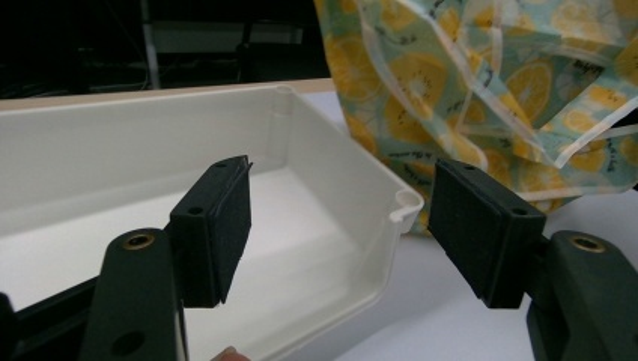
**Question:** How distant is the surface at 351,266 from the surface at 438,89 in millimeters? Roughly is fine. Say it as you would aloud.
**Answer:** one hundred forty-nine millimetres

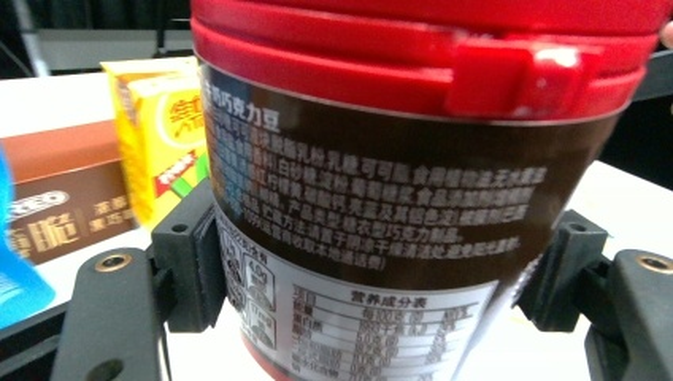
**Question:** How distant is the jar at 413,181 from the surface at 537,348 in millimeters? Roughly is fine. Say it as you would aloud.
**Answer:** two hundred fifteen millimetres

